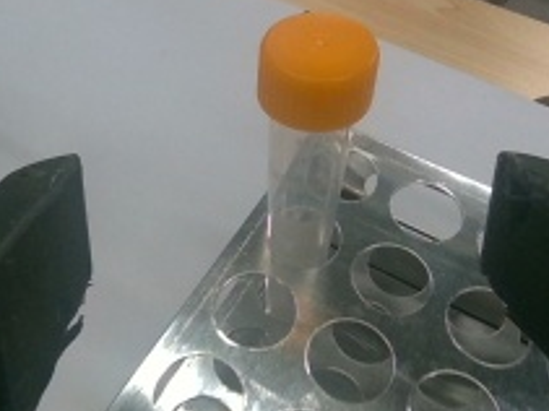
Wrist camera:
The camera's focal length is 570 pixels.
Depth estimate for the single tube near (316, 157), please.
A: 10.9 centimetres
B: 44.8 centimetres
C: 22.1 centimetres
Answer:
A: 10.9 centimetres
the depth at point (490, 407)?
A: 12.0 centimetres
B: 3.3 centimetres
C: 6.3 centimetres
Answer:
A: 12.0 centimetres
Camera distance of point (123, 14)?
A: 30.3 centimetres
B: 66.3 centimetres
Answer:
A: 30.3 centimetres
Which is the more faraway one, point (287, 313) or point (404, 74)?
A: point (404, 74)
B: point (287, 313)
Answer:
A: point (404, 74)
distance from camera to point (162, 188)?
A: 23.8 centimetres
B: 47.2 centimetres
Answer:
A: 23.8 centimetres
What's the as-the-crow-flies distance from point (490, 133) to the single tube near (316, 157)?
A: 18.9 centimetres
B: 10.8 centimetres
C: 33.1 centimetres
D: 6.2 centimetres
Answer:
A: 18.9 centimetres
